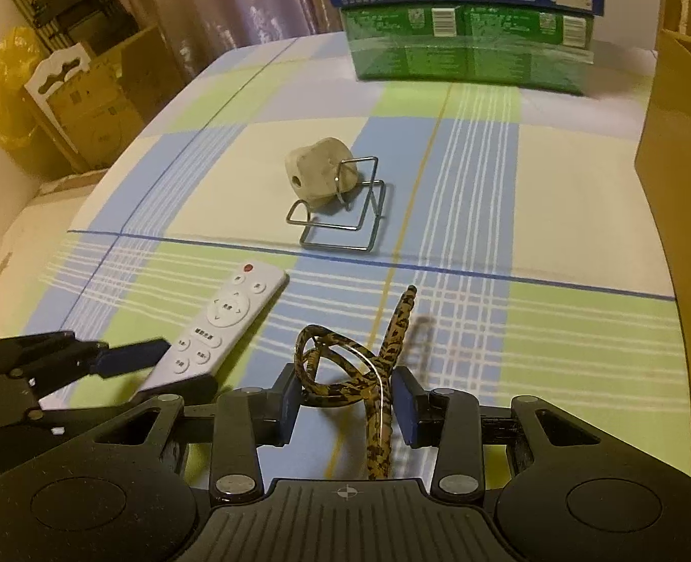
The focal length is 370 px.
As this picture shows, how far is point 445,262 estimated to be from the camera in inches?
9.30

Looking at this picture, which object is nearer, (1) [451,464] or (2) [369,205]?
(1) [451,464]

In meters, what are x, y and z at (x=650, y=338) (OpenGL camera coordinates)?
(0.180, -0.034, -0.170)

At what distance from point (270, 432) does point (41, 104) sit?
1.471 metres

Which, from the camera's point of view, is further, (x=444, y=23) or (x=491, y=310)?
(x=444, y=23)

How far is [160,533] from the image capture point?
0.138ft

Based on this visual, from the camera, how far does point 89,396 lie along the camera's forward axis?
0.236 metres

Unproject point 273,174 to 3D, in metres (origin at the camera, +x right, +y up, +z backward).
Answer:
(-0.065, 0.097, -0.333)

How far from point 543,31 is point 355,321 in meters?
0.322

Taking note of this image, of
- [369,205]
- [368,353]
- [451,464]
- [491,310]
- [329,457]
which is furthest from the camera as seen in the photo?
[369,205]

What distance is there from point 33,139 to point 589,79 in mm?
1665

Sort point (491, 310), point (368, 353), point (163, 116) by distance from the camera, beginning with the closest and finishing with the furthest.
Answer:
point (368, 353), point (491, 310), point (163, 116)

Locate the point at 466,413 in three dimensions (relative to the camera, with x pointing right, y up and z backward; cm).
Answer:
(2.8, -3.1, -8.2)

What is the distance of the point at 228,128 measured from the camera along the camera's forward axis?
0.408m

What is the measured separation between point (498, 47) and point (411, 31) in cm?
8.9

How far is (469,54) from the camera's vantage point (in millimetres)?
324

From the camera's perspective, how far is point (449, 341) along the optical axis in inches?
8.08

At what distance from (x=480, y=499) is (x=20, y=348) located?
230 millimetres

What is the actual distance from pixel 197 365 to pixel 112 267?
18.6cm

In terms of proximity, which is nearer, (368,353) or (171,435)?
(171,435)

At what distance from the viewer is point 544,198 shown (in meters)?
0.247

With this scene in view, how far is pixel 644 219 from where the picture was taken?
21.5cm

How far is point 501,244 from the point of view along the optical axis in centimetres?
23.4
